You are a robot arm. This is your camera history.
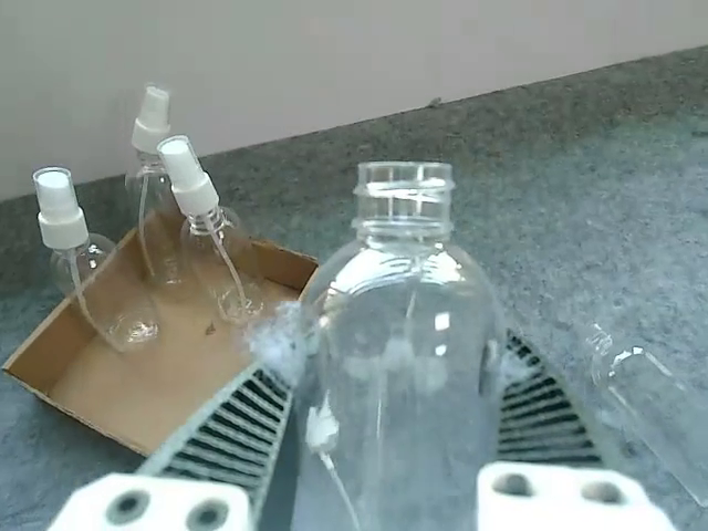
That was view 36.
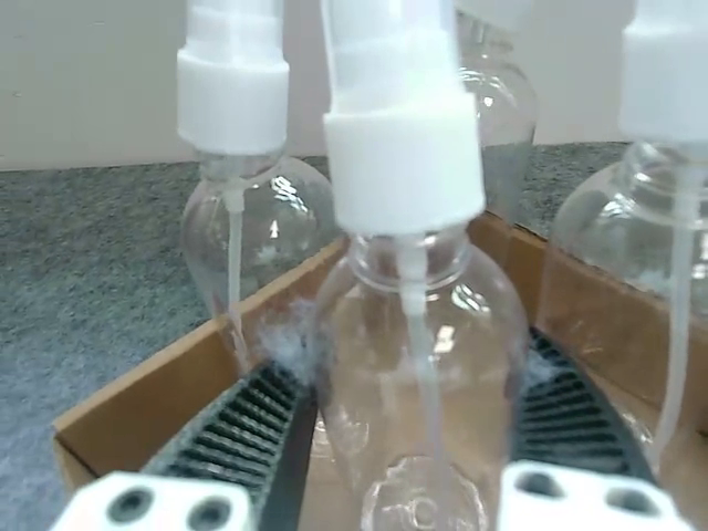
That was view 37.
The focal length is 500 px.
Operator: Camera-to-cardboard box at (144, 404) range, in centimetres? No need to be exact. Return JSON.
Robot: {"estimate_cm": 15}
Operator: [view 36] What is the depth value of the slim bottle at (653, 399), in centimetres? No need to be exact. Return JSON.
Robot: {"estimate_cm": 32}
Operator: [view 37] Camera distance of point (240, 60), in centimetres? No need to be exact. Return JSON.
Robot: {"estimate_cm": 9}
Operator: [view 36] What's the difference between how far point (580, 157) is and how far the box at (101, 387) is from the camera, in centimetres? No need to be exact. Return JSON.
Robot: {"estimate_cm": 12}
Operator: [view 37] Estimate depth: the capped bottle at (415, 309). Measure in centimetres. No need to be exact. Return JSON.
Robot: {"estimate_cm": 8}
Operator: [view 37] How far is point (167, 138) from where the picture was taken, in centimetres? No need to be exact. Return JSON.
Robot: {"estimate_cm": 34}
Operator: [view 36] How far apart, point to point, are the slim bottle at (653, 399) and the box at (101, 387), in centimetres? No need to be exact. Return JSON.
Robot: {"estimate_cm": 36}
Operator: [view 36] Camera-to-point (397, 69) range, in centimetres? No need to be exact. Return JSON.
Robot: {"estimate_cm": 48}
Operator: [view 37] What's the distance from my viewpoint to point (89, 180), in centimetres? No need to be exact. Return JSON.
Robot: {"estimate_cm": 34}
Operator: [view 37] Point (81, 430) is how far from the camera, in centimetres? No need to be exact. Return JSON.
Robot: {"estimate_cm": 14}
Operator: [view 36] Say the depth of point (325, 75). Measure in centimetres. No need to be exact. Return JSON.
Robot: {"estimate_cm": 46}
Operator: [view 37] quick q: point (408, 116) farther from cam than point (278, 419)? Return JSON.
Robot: {"estimate": false}
